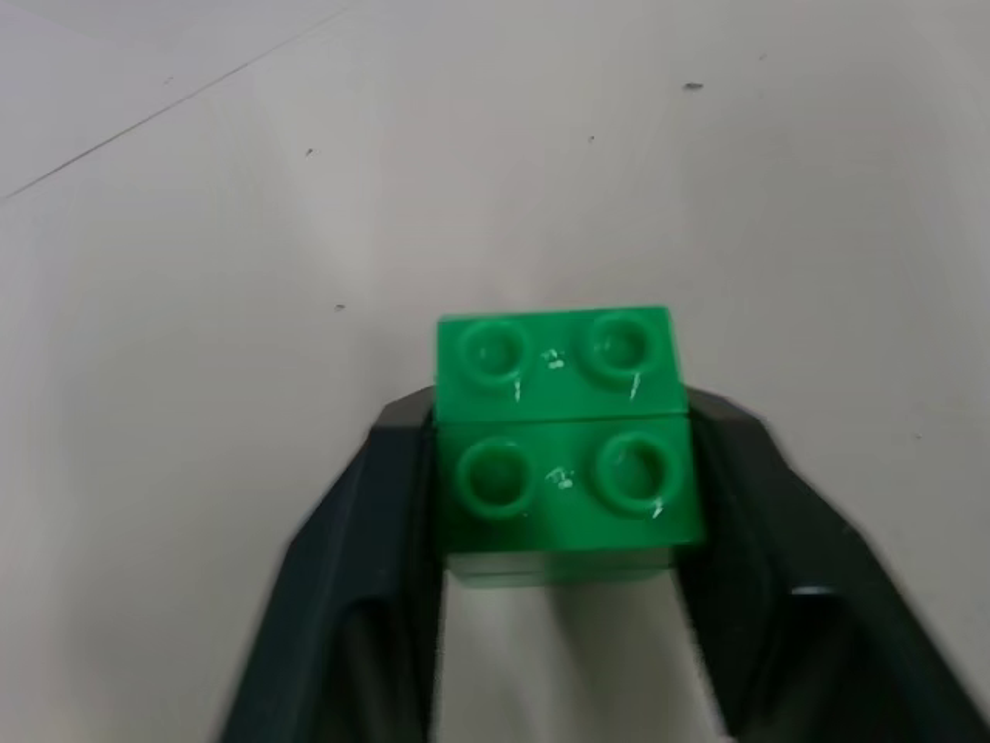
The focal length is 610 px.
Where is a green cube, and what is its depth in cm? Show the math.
Location: (585, 364)
Edges: (436, 371), (675, 360)
Span in pixels = √((675 - 436)² + (371 - 360)²) = 239 px
Real span ≈ 3.2 cm
Distance from the camera = focal length × real span / span in pixels = 610 × 3.2 / 239 = 8.2 cm
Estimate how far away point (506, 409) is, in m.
0.08
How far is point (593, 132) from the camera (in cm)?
14.6
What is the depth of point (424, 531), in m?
0.07
